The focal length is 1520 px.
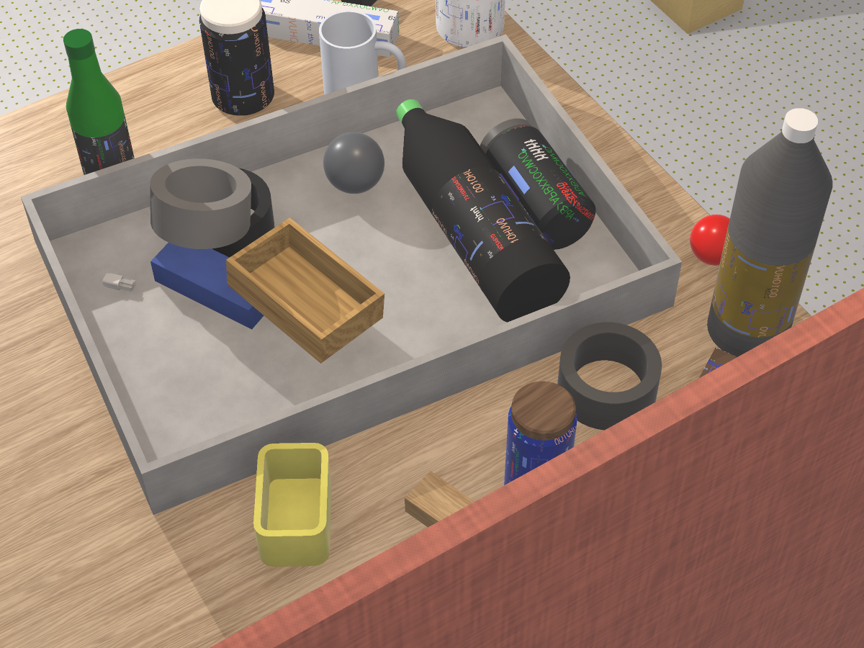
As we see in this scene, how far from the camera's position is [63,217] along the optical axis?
5.600ft

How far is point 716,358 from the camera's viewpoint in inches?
62.27

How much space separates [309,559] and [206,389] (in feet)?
0.786

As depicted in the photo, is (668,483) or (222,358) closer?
(668,483)

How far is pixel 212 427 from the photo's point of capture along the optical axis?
1565 mm

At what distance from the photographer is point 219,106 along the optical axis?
1844 mm

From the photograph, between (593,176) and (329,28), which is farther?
(329,28)

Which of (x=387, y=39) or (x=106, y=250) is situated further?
(x=387, y=39)

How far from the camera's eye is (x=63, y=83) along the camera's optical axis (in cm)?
296.1

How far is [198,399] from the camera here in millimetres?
1587

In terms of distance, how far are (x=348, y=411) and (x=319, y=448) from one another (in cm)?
6.1

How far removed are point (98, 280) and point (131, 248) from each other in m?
0.057

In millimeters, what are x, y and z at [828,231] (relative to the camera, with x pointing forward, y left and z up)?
(2715, -707, 165)

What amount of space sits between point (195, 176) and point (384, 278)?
0.771ft

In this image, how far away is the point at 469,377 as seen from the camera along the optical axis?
5.192 ft

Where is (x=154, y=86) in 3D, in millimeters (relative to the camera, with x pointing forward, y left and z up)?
(1885, 344, 295)

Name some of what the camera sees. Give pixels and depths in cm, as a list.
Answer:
- block (202, 281): 164.1 cm

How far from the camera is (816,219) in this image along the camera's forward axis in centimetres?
145.7
